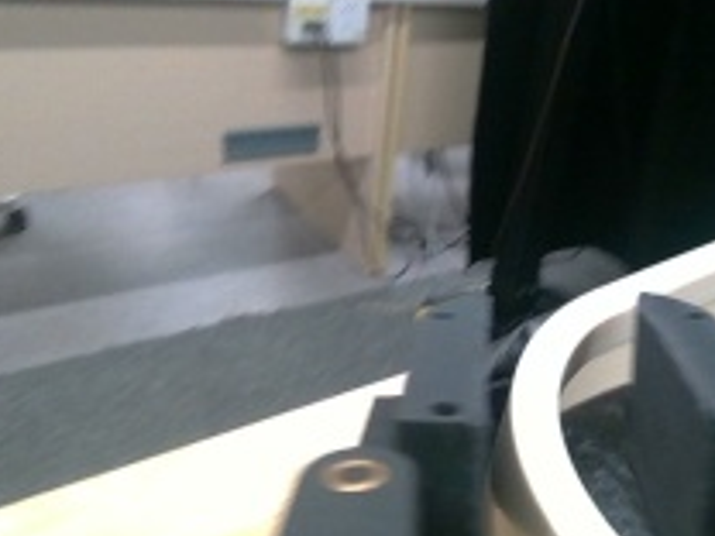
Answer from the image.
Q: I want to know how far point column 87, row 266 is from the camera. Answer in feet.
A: 6.2 feet.
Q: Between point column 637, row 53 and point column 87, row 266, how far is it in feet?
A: 4.4 feet.
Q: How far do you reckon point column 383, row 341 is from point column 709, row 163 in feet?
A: 2.6 feet.
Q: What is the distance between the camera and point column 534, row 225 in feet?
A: 5.4 feet.
